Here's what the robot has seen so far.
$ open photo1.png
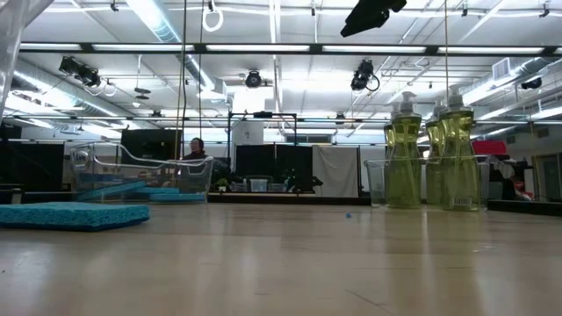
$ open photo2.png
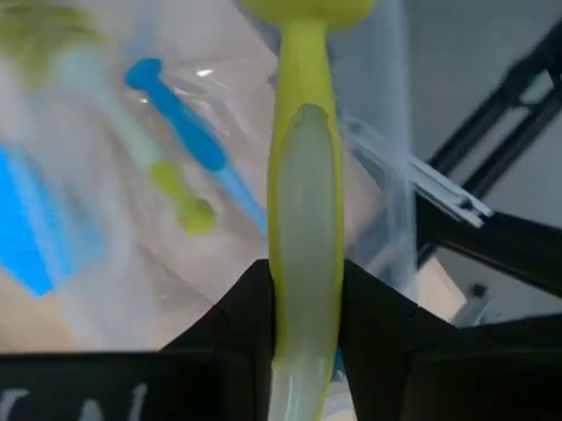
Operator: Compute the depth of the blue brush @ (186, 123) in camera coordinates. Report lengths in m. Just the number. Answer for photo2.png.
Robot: 0.272
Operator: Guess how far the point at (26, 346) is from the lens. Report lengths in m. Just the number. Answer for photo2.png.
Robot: 0.304
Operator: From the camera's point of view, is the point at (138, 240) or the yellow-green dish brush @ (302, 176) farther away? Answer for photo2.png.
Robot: point at (138, 240)
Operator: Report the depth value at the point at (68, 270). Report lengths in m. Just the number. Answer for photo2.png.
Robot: 0.291
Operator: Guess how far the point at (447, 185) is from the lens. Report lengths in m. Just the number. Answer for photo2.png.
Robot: 0.319
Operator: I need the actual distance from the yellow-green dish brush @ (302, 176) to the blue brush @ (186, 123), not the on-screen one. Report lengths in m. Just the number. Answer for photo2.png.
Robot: 0.206
